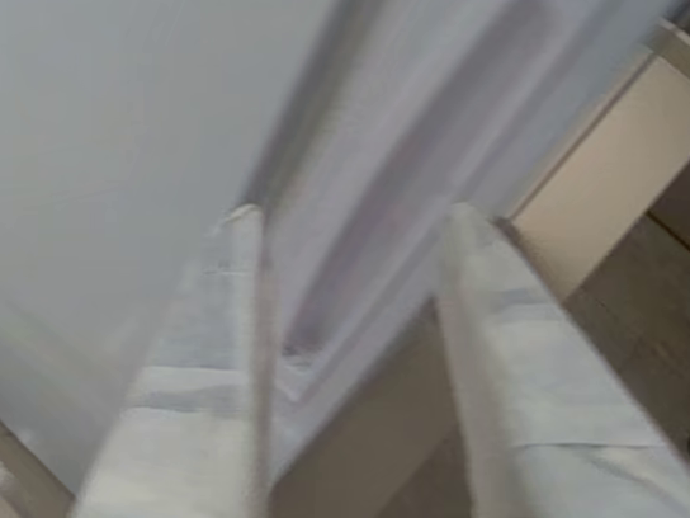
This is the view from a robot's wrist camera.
- point (683, 57) ↔ the recessed grip at (434, 154) distance: 80.8 centimeters
- point (587, 196) camera distance: 69.2 centimeters
- measured distance point (34, 29) to point (662, 281): 223.1 centimeters
- estimated 3D distance, point (67, 258) to point (13, 431): 14.8 centimeters
- proximity winner the recessed grip at (434, 154) vs point (13, 431): the recessed grip at (434, 154)
